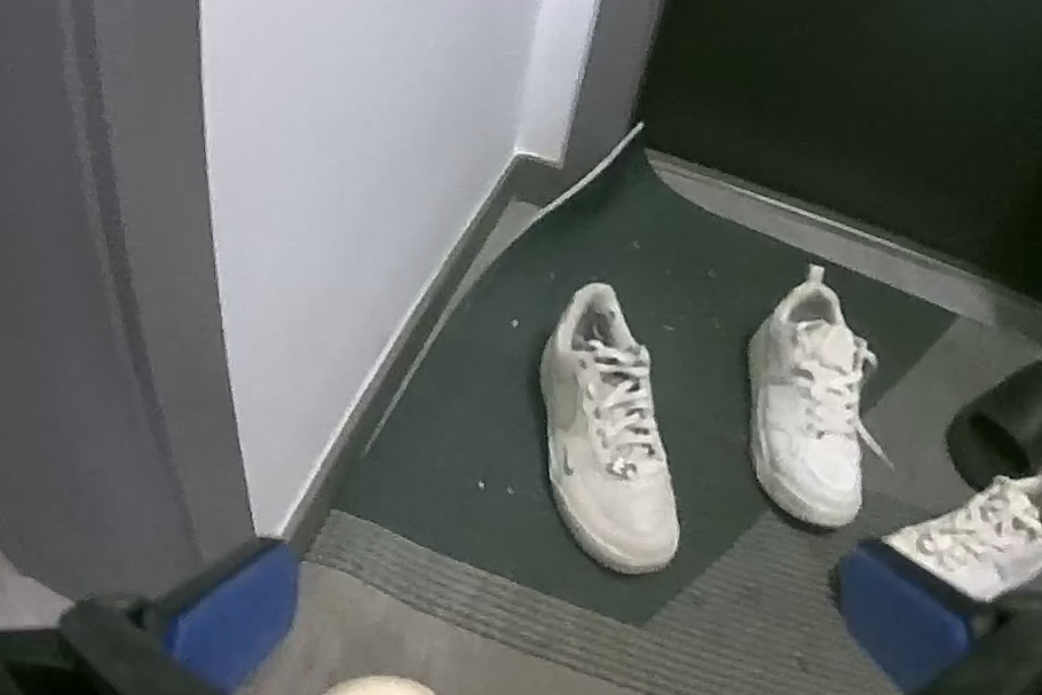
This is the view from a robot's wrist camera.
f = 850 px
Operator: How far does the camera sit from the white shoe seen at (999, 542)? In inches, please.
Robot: ~28.0 in
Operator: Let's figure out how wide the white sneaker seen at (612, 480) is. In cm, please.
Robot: ~9.9 cm
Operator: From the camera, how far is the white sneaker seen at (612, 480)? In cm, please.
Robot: ~72.4 cm
